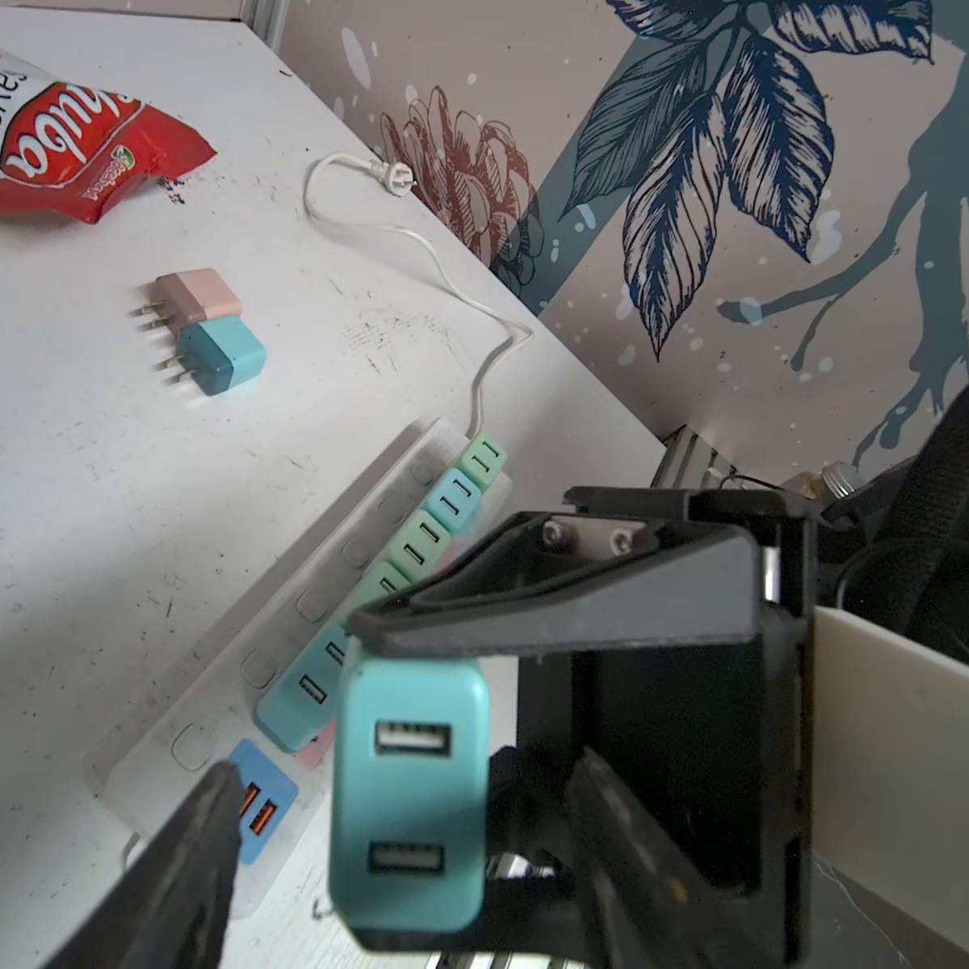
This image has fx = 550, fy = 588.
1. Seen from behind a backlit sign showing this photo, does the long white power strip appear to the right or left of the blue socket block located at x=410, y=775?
Right
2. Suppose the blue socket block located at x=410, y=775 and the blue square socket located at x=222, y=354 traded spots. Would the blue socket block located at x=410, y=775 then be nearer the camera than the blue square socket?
No
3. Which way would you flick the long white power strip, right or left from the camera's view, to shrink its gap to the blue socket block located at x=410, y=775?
Right
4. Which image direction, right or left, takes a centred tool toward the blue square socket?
Left
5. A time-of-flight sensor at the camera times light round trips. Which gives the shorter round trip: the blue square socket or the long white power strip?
The long white power strip
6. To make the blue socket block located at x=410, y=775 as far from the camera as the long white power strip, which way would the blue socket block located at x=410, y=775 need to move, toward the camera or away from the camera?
Away from the camera
